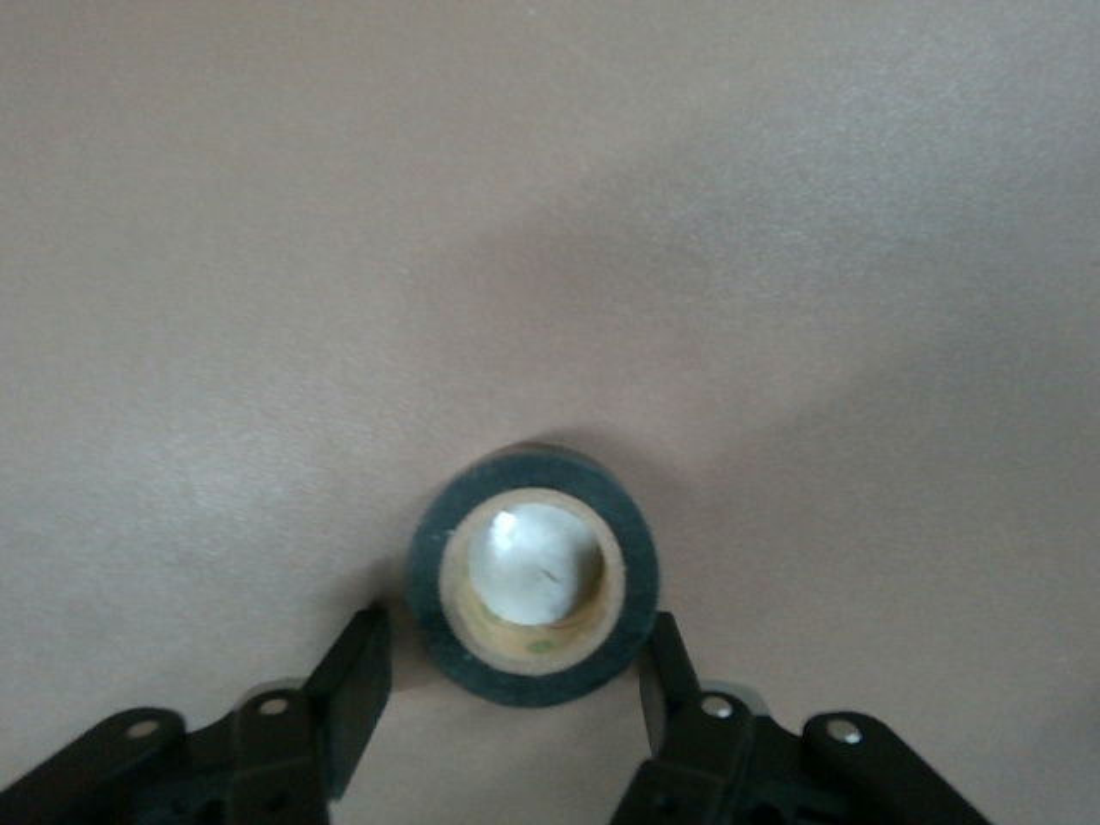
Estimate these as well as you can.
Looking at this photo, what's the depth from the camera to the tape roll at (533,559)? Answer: 146 millimeters
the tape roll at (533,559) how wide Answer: 49 millimeters
